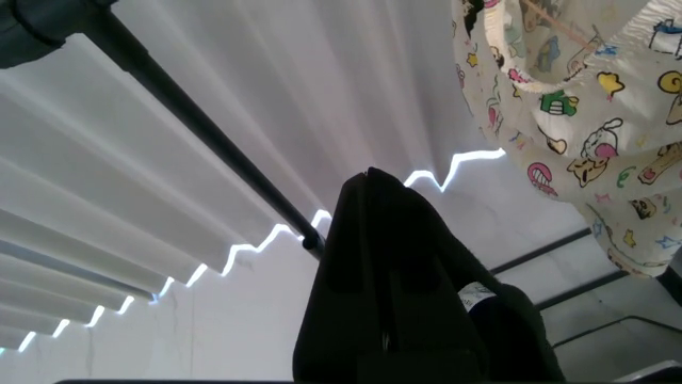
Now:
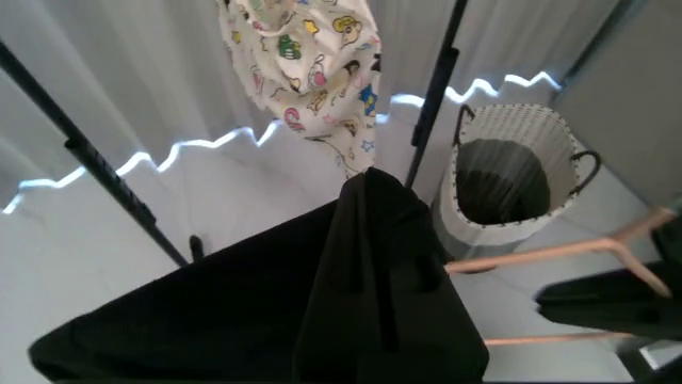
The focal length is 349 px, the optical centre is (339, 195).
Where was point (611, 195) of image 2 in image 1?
out of view
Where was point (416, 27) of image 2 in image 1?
out of view
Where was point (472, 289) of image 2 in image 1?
out of view
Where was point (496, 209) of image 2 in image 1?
out of view
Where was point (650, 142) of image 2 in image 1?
out of view
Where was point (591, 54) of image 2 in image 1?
out of view
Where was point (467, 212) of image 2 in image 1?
out of view
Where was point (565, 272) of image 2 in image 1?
out of view
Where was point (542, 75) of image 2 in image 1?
out of view
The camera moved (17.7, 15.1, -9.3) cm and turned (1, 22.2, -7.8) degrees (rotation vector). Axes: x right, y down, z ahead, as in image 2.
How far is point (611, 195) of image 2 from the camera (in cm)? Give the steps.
In image 1: out of view, so can't triangulate
Depth ≈ 148.0 cm
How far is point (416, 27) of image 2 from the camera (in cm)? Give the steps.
In image 1: out of view, so can't triangulate
Depth ≈ 138.6 cm
